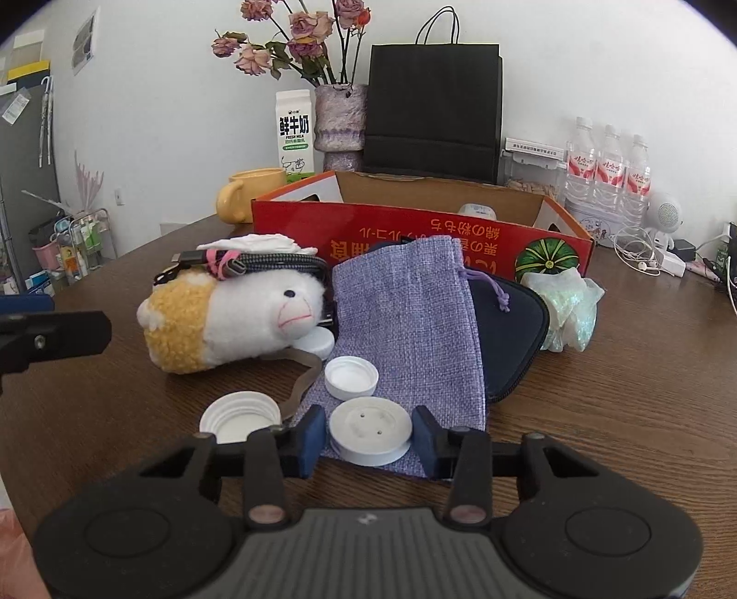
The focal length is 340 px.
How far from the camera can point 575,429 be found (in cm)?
17.0

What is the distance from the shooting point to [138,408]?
0.18m

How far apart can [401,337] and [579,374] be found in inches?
5.33

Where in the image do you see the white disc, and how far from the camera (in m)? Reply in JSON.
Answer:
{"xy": [370, 430], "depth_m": 0.129}

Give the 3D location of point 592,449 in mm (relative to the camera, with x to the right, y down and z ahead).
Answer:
(127, 66, 157)

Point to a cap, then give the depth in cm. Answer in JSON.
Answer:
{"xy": [351, 377], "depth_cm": 19.0}

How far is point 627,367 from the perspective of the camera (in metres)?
0.21

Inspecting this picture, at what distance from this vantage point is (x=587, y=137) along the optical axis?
1.558 ft

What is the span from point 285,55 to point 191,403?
2.430ft

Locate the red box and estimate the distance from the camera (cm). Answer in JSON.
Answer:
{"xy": [414, 220], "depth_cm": 28.2}

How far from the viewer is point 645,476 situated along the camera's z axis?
135 mm

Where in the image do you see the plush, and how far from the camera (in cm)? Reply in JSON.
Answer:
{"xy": [230, 318], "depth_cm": 18.7}

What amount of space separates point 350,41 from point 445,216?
650 millimetres

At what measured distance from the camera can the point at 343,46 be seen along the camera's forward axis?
478mm

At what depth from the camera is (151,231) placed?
1238 mm

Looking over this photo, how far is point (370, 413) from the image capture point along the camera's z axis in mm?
136

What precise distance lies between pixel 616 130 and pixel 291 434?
731 mm

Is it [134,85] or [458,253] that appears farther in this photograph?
[134,85]

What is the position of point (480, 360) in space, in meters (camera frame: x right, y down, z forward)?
(0.058, 0.014, 0.173)

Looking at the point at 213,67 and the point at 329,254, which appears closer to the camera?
the point at 329,254
